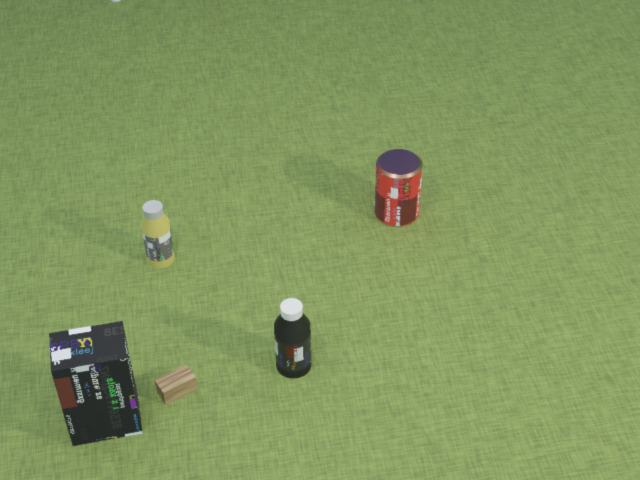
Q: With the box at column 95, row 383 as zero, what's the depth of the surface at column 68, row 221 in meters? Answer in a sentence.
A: Subtracting the depth of the box at column 95, row 383 from that of the surface at column 68, row 221 gives 0.40 m.
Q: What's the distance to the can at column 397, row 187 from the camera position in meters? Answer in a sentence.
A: The distance from the camera to the can at column 397, row 187 comes out to 1.64 m.
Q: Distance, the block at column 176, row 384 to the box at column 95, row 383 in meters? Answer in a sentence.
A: distance from the block at column 176, row 384 to the box at column 95, row 383 is roughly 0.15 m
